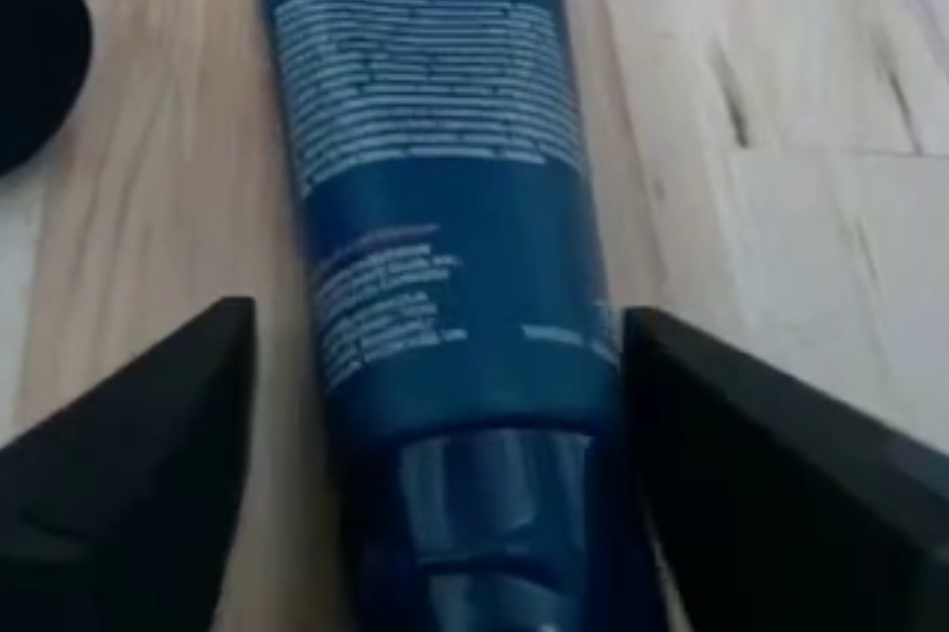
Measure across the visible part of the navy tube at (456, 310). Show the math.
Real size ≈ 3.1 cm
Edge pixels: (313, 331), (604, 289)
Apparent size = sqrt((604 - 313)^2 + (331 - 289)^2) = 294 px
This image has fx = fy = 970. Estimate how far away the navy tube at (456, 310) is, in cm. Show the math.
Distance = focal length * real size / apparent size = 970 * 3.1 / 294 = 10.2 cm
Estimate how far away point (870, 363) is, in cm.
12.1
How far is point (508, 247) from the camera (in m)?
0.099
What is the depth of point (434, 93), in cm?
11.5
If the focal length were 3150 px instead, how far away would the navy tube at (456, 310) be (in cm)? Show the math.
Distance = focal length * real size / apparent size = 3150 * 3.1 / 294 = 33.2 cm
